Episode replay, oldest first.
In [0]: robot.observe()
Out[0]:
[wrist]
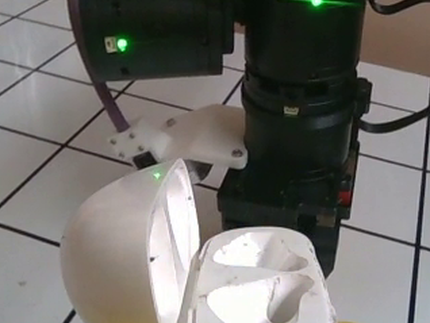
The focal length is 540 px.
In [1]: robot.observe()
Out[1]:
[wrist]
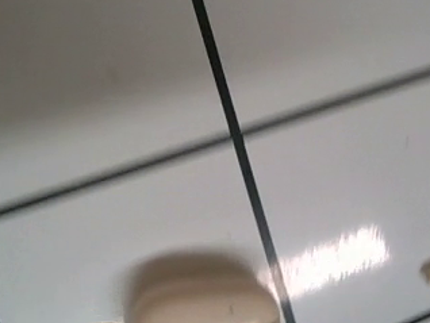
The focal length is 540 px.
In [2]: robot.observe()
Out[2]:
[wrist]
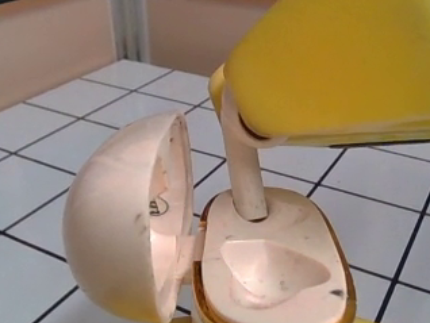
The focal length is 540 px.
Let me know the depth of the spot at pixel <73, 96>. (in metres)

0.704

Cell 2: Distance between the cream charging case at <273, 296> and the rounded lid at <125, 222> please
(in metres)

0.023

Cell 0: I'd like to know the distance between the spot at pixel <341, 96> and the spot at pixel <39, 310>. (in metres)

0.221

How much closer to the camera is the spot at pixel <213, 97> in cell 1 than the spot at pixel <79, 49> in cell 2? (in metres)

0.618

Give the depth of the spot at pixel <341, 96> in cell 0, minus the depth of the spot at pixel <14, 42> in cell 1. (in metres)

0.076

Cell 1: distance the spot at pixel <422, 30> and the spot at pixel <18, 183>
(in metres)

0.160

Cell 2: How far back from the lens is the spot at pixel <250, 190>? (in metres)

0.088

